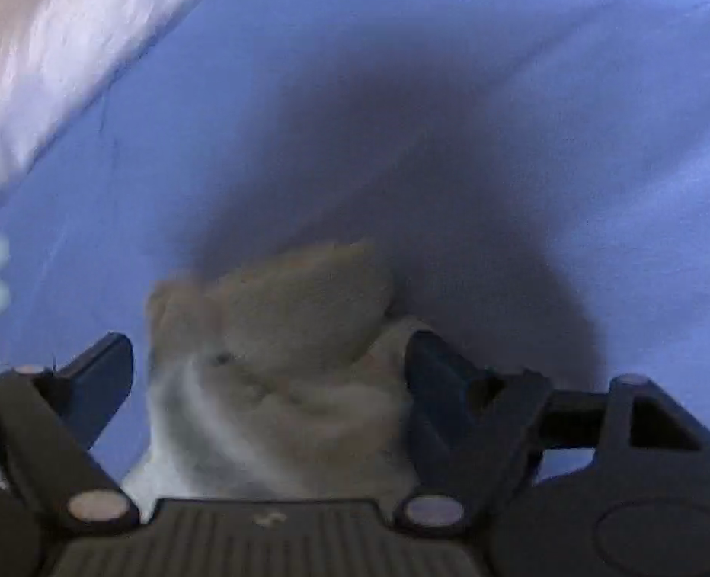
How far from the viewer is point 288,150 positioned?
0.26 metres

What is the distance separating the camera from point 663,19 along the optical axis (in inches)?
6.73

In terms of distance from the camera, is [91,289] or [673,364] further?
[91,289]

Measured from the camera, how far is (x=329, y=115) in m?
0.25

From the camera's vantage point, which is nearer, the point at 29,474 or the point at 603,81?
the point at 29,474

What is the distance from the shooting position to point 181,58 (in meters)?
0.37

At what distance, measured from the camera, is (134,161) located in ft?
1.10

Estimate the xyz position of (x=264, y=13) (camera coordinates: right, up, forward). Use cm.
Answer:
(-5.5, 17.6, 33.3)

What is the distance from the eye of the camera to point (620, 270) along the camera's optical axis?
15.1 centimetres

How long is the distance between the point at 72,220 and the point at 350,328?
0.28m

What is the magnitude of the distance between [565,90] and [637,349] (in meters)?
0.10

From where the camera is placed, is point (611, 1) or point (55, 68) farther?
point (55, 68)

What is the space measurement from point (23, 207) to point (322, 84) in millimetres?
297

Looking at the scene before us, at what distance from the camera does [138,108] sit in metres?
0.37

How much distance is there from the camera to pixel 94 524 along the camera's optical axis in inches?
2.26

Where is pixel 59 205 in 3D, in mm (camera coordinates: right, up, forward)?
(-212, 56, 369)

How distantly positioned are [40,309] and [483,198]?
0.894ft

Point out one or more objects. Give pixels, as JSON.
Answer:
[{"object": "bunched cuff", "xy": [278, 329]}]
